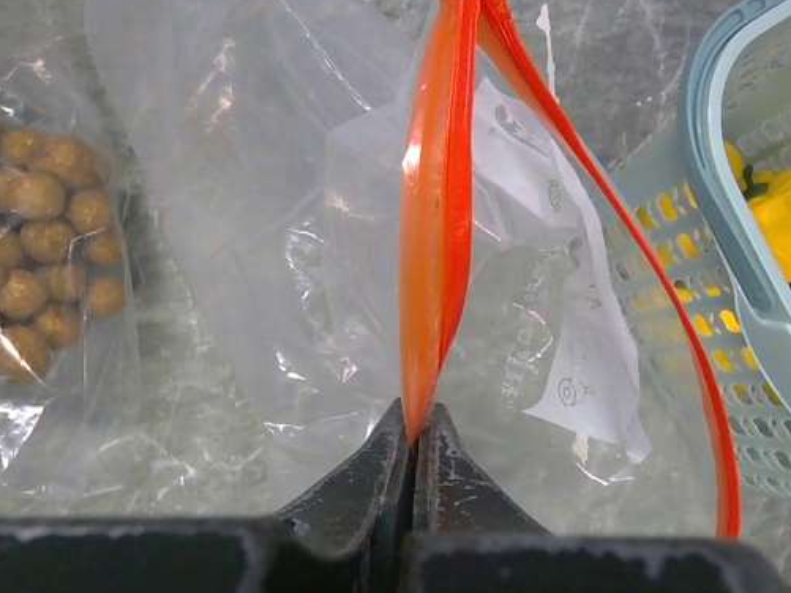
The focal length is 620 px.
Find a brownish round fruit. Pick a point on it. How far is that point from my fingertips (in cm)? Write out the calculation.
Where the fingertips would meet: pixel (453, 416), depth ~ 14.9 cm
Brownish round fruit: pixel (16, 350), depth ~ 26.1 cm
Forward = object depth - fingertip depth = 26.1 - 14.9 = 11.2 cm
Right of the fingertips ~ -18.6 cm
Down from the fingertips ~ -1.4 cm
Straight-line distance = sqrt(forward**2 + right**2 + down**2) = sqrt(11.2**2 + (-18.6)**2 + (-1.4)**2) = 21.8 cm
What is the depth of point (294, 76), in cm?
38.7
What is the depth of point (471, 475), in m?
0.096
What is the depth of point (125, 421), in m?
0.340
